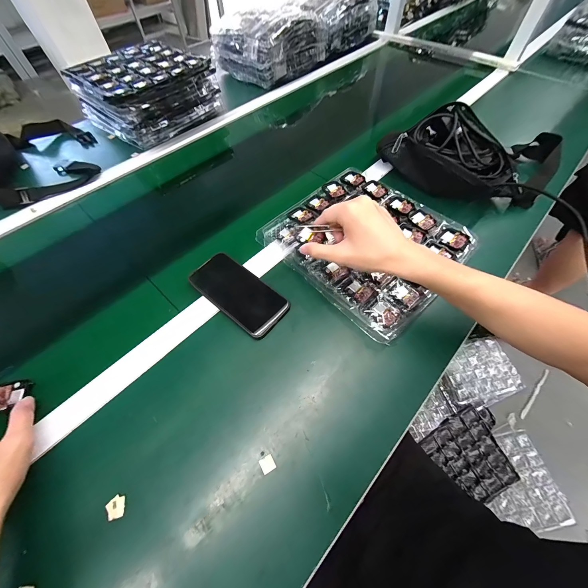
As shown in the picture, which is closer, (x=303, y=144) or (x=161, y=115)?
(x=161, y=115)

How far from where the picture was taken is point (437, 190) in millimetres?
540

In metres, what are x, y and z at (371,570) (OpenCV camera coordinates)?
(0.113, 0.399, 0.380)

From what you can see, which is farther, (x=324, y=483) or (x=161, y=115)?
(x=161, y=115)

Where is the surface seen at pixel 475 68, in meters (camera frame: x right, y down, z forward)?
(0.617, -0.768, 0.893)

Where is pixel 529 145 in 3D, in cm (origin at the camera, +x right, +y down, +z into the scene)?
(52.9, -33.3, 59.1)

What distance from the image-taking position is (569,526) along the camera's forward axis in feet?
2.576

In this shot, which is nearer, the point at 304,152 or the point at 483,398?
the point at 483,398

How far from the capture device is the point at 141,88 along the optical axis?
585mm

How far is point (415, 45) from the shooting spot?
3.197 feet

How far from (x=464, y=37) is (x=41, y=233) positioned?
91.07 inches

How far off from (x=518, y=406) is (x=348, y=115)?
1362mm

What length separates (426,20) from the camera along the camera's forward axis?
1208 mm

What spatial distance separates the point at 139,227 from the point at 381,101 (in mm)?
1260

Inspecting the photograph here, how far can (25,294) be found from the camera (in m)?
0.923

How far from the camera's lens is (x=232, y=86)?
892 mm

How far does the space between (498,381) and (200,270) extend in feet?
3.726

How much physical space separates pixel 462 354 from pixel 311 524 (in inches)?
38.37

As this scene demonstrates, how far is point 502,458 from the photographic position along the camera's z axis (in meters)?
0.829

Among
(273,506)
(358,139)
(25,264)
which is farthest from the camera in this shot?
(358,139)

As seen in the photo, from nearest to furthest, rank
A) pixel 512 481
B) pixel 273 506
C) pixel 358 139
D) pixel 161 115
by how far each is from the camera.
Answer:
pixel 273 506
pixel 161 115
pixel 512 481
pixel 358 139

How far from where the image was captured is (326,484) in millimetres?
295

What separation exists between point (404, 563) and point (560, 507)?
0.823 m
